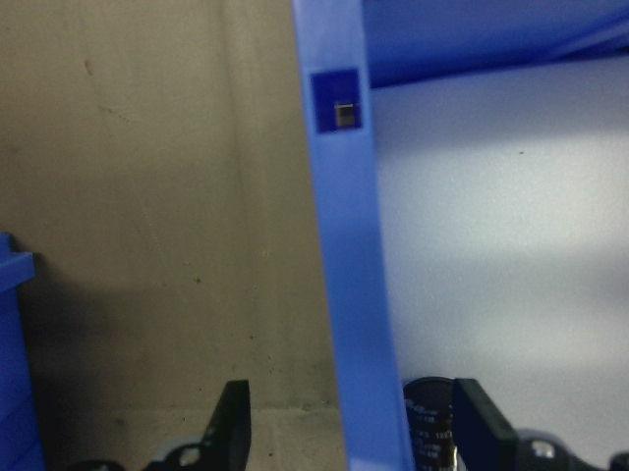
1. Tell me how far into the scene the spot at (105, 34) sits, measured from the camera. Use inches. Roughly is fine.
approximately 8in
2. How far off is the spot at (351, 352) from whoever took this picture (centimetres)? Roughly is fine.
approximately 9cm
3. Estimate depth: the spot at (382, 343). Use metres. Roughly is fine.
approximately 0.09m
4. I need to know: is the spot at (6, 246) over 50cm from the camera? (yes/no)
no
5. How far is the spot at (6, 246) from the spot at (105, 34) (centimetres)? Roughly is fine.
approximately 12cm
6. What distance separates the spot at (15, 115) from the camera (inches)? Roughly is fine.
approximately 9in
